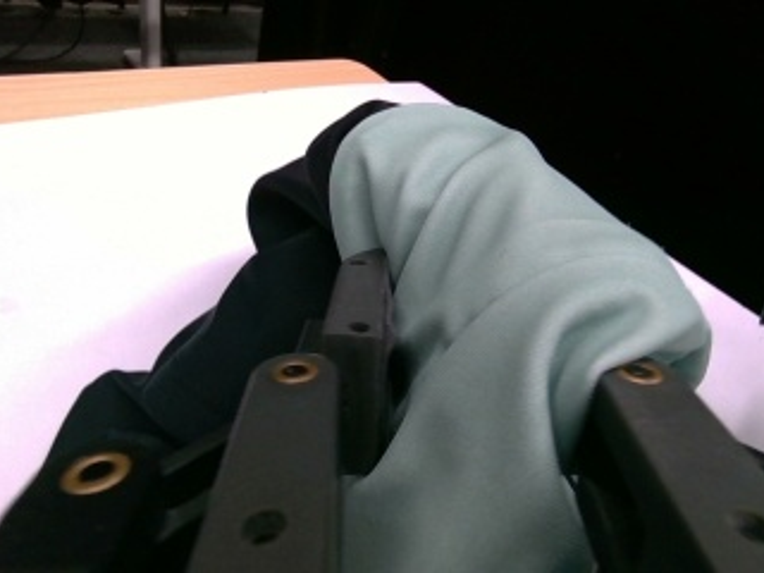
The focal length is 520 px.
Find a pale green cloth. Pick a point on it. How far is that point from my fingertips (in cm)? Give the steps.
Where the fingertips would meet: pixel (447, 321), depth ≈ 11.4 cm
Pale green cloth: pixel (543, 294), depth ≈ 8.0 cm
Ahead = object depth − fingertip depth = 8.0 − 11.4 = -3.4 cm
Right of the fingertips ≈ 1.2 cm
Down from the fingertips ≈ -0.6 cm
Total distance = √(ahead² + right² + down²) = √((-3.4)² + 1.2² + (-0.6)²) = 3.7 cm
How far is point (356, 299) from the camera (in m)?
0.09
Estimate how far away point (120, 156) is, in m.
0.32
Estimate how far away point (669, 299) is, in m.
0.08
